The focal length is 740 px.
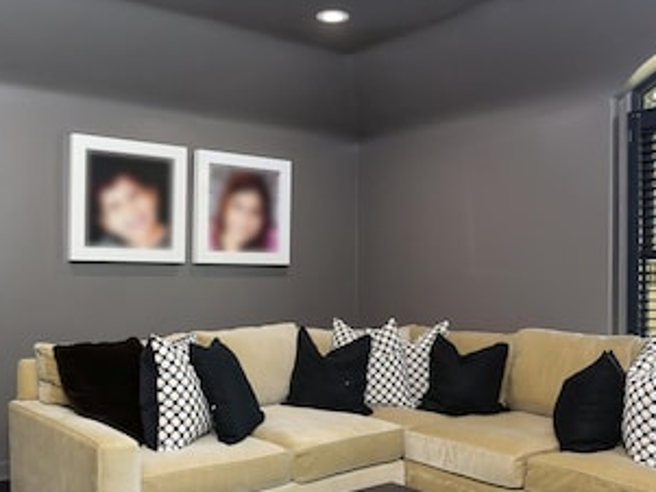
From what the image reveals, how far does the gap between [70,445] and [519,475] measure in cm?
186

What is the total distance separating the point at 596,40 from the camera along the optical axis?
4042mm

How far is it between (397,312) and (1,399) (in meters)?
2.78

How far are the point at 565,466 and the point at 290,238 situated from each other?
2909 mm

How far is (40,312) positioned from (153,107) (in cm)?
147

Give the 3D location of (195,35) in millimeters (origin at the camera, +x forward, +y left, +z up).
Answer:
(4420, 787, 1224)

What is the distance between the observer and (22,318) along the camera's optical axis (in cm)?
421

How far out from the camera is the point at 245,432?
10.4 ft

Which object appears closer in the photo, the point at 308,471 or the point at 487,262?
the point at 308,471

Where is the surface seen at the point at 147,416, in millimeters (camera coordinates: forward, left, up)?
(2960, 749, -709)

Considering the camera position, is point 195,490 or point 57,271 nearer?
point 195,490

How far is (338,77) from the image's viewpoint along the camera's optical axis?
524 centimetres

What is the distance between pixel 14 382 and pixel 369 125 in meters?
3.07

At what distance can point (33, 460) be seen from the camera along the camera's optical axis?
3112 mm

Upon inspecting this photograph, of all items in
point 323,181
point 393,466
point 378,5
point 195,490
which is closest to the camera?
point 195,490

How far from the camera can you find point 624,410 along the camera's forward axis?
310cm

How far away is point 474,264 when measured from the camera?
193 inches

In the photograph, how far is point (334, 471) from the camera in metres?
3.29

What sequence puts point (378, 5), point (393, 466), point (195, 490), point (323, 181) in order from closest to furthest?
1. point (195, 490)
2. point (393, 466)
3. point (378, 5)
4. point (323, 181)

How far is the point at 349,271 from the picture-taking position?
5.77 m

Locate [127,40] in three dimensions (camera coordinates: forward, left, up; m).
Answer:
(4.25, 1.14, 1.16)

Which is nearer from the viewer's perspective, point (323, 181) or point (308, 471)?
point (308, 471)

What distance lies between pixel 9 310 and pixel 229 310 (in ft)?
4.85
